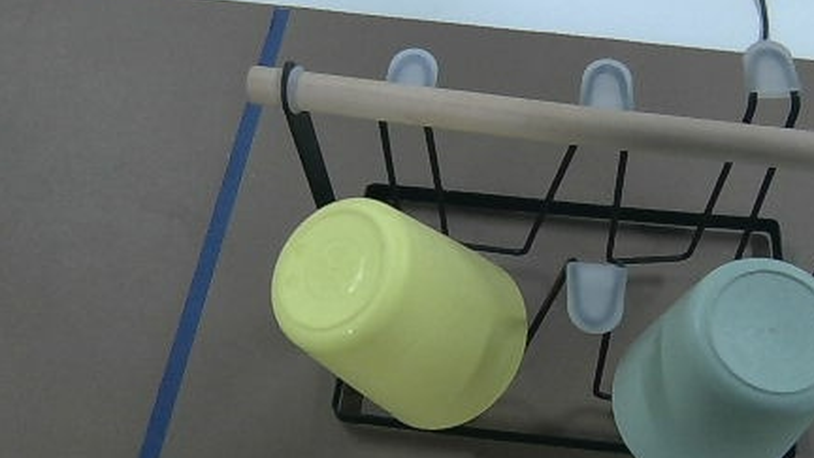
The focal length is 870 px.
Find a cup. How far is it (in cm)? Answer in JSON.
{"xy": [411, 319], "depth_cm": 29.8}
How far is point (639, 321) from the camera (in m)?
0.463
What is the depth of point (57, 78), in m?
0.526
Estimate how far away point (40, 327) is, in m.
0.460
